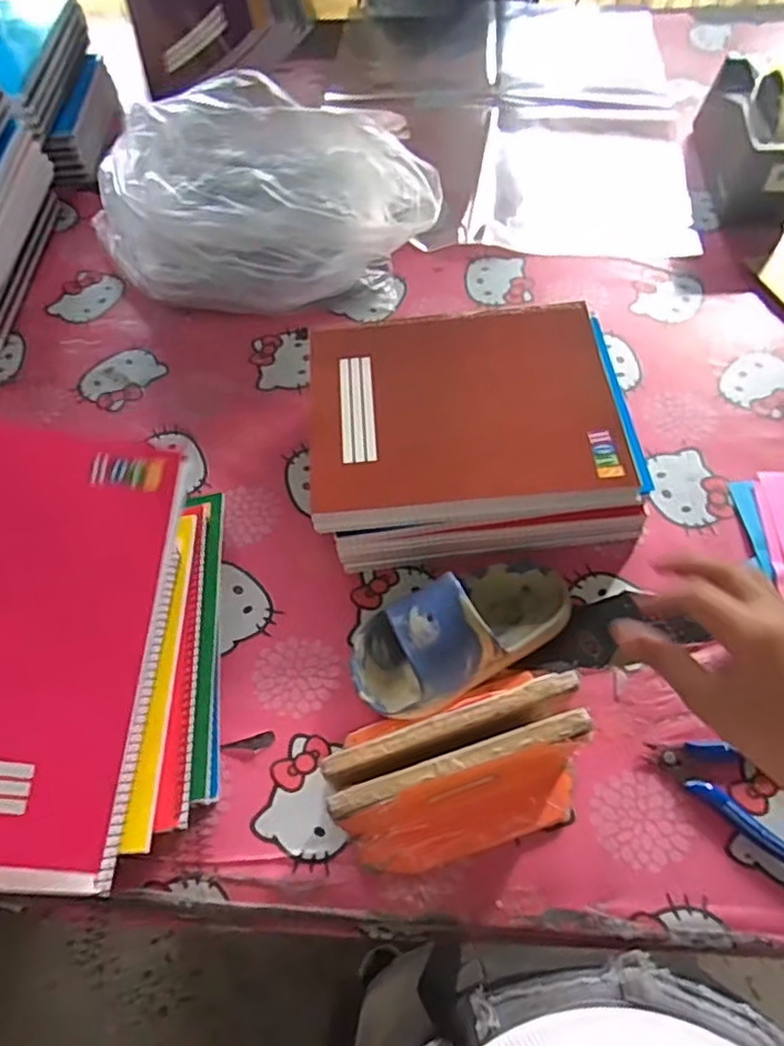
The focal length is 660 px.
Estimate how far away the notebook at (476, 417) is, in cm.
54.6
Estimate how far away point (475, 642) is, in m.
0.46
